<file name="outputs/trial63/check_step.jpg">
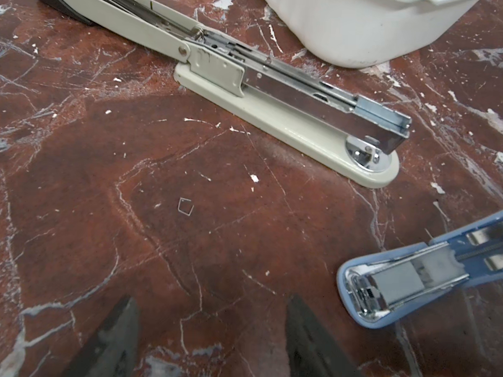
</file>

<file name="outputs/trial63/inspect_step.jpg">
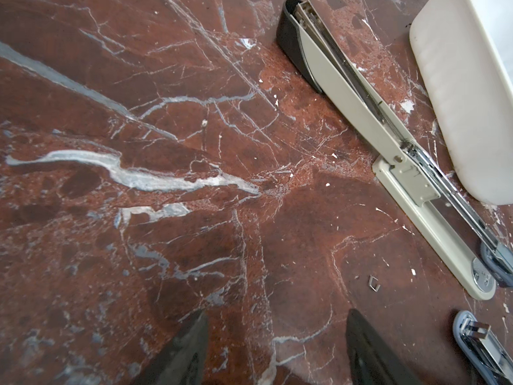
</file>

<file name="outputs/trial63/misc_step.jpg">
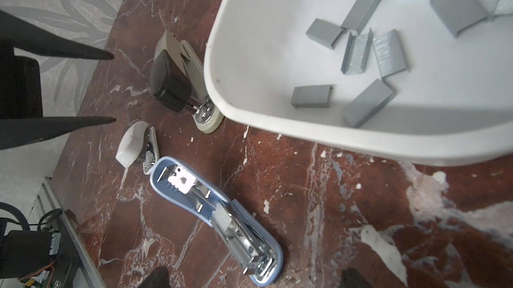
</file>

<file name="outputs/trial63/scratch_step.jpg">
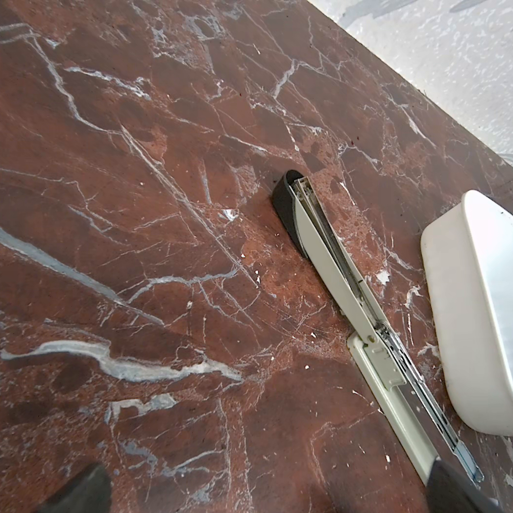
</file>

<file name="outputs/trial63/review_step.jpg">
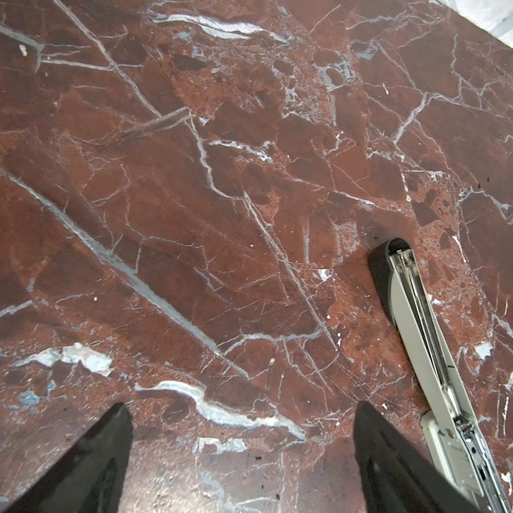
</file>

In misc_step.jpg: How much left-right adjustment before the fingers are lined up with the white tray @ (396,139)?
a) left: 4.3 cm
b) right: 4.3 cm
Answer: b) right: 4.3 cm
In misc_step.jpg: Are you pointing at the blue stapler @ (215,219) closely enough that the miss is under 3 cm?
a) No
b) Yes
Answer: a) No
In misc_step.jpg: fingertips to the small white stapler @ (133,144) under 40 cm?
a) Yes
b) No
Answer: a) Yes
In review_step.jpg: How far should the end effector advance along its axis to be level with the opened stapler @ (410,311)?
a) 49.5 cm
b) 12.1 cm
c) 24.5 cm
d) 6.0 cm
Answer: b) 12.1 cm
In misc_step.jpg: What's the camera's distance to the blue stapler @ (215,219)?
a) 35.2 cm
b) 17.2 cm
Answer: b) 17.2 cm
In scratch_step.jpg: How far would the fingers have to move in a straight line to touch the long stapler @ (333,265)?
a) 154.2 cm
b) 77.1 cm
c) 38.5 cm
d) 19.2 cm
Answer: d) 19.2 cm
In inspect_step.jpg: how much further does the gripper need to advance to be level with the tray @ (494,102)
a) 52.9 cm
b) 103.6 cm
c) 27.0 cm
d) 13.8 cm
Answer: d) 13.8 cm
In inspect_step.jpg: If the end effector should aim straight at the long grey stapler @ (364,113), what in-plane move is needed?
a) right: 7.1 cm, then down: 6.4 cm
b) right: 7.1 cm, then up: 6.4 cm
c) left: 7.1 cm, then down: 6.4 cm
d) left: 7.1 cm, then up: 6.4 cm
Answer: b) right: 7.1 cm, then up: 6.4 cm
